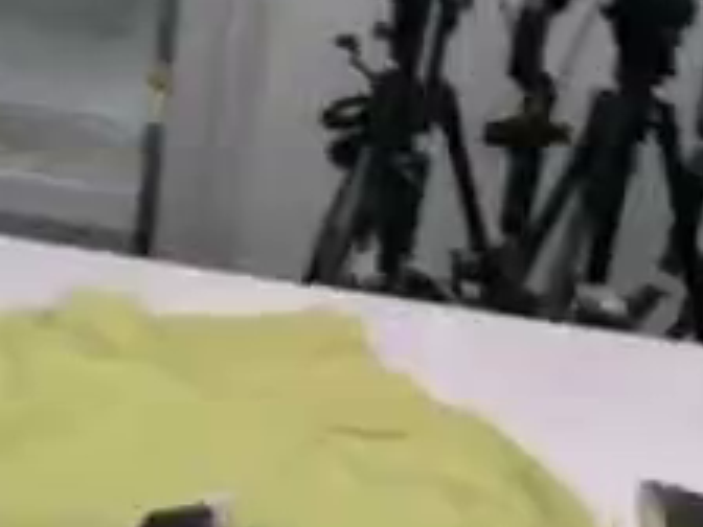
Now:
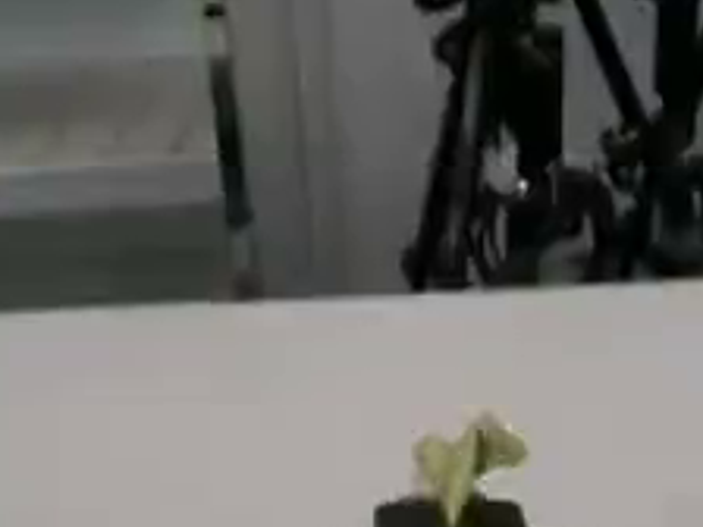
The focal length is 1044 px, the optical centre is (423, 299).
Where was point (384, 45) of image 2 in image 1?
[290, 151]
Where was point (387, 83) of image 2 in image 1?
[286, 185]
